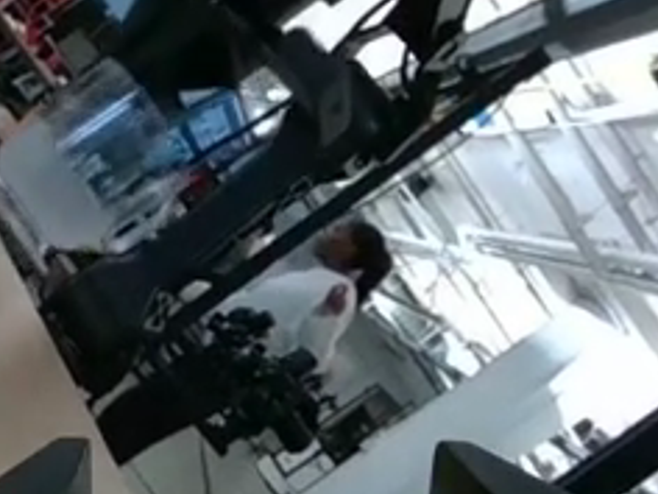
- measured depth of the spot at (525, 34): 9.5 ft.
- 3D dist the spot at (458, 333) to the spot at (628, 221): 3.6 ft.
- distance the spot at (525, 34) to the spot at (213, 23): 8.3 ft.
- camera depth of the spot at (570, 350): 15.2 ft.
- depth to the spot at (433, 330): 16.3 ft.
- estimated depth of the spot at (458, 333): 16.3 ft.
